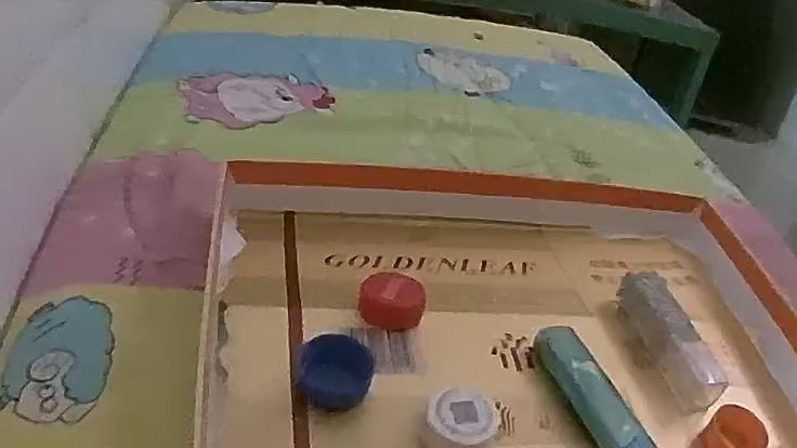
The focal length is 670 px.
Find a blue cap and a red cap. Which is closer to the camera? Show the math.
Blue cap: pixel (336, 368), depth ≈ 26.0 cm
Red cap: pixel (391, 298), depth ≈ 29.3 cm
Compare the depths: 26.0 < 29.3
Closer to the camera: blue cap
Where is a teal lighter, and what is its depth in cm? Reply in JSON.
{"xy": [601, 404], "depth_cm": 27.4}
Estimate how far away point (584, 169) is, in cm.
47.7
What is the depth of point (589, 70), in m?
0.672
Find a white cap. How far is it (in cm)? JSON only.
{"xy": [459, 423], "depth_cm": 25.3}
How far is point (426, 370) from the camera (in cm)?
28.4
